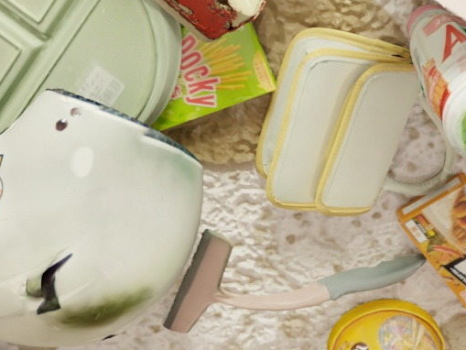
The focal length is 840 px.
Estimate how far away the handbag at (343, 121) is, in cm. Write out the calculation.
Endpoints: (256, 153), (454, 153)
Real span ≈ 17.7 cm
Span in pixels = 454 − 256 = 198 px
Distance = focal length × real span / span in pixels = 840 × 17.7 / 198 = 75.1 cm
